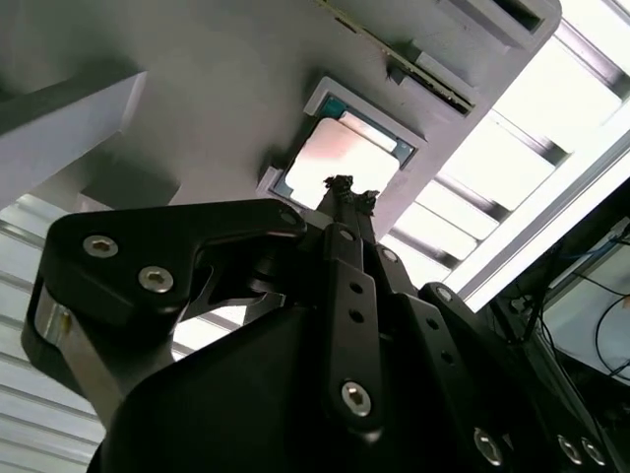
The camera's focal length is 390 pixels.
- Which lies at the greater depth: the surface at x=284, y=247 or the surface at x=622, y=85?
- Ranking the surface at x=284, y=247 and the surface at x=622, y=85 by depth, the farther comes out as the surface at x=622, y=85.
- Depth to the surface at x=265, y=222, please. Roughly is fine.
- Measured from the camera, the surface at x=265, y=222 is 106 mm away.
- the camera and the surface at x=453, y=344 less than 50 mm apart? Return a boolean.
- false
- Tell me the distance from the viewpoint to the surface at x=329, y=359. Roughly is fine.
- The distance between the lens and the surface at x=329, y=359 is 68 mm.
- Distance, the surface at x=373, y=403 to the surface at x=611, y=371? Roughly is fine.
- Between the surface at x=373, y=403 and the surface at x=611, y=371, the distance is 1686 mm.
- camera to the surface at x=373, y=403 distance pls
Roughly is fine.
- The surface at x=373, y=403 has a depth from the camera of 64 mm.
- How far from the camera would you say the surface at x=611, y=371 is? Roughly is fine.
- The depth of the surface at x=611, y=371 is 1331 mm.
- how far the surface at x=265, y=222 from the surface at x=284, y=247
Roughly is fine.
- The surface at x=265, y=222 and the surface at x=284, y=247 are 9 mm apart.
